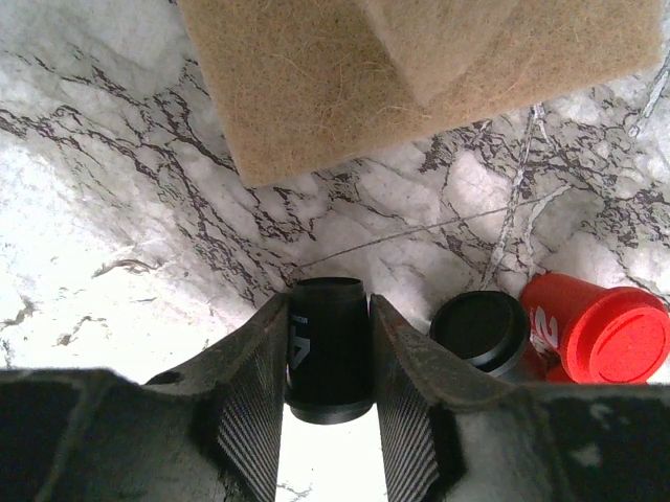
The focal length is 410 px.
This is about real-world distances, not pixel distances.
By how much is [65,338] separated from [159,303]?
3.5 cm

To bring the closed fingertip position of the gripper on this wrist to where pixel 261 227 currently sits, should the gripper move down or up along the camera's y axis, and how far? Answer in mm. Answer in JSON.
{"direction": "up", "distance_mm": 27}

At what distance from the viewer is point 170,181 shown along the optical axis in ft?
0.44

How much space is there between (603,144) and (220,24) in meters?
0.14

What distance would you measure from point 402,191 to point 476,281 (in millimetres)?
48

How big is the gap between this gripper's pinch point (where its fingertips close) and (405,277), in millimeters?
35

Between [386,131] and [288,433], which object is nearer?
[386,131]

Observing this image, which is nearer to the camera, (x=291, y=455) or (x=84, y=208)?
(x=84, y=208)

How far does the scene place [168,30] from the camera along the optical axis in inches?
4.86

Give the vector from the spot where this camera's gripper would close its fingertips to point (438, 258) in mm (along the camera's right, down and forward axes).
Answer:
(45, -16, 6)

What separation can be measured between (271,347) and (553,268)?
0.12 meters

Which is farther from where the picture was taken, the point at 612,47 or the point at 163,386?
the point at 612,47

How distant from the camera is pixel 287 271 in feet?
0.49

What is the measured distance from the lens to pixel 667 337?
5.08 inches

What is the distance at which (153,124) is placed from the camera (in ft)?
0.43

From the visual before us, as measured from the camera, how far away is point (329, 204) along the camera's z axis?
0.474 feet

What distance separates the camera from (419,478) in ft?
0.22

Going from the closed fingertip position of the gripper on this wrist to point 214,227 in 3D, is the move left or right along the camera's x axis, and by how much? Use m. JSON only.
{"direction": "left", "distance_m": 0.035}

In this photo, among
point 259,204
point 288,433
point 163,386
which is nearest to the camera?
point 163,386

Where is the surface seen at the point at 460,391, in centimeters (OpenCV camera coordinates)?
(2.0, 2.3, 6.6)

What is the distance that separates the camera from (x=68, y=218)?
134 millimetres

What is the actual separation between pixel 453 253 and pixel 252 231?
0.07 m

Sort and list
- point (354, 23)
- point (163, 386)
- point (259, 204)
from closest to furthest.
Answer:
point (163, 386) < point (354, 23) < point (259, 204)

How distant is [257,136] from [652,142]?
14.9cm

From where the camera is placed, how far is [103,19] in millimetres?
120

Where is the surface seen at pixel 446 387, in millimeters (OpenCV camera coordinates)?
(19, 23, 69)

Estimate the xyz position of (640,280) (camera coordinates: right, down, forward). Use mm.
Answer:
(129, 12, 171)
